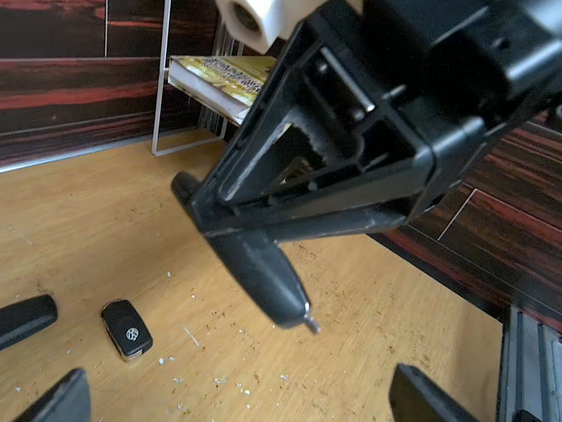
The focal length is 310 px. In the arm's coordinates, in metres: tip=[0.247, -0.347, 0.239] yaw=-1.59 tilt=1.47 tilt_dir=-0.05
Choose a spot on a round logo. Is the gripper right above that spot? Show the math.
Round logo: at (131, 332)
Spot straight below the gripper: below the picture
Gap right in the picture ≈ -0.063 m
Gap up in the picture ≈ 0.156 m
Picture right, in the arm's axes = (cos(yaw), sin(yaw)) = (cos(-1.59), sin(-1.59)) = (-0.019, -1.000)
Picture up, in the arm's axes = (-sin(yaw), cos(yaw)) = (1.000, -0.019)
Move = gap right × picture right + gap up × picture up = -0.063 × (-0.019, -1.000) + 0.156 × (1.000, -0.019) = (0.157, 0.060) m
New position = tip + move = (0.247, -0.347) + (0.157, 0.060) = (0.404, -0.287) m
Distance to move = √(0.157² + 0.060²) = 0.168 m
Lined up (within 0.02 m)? 0.168 ≥ 0.02, so no
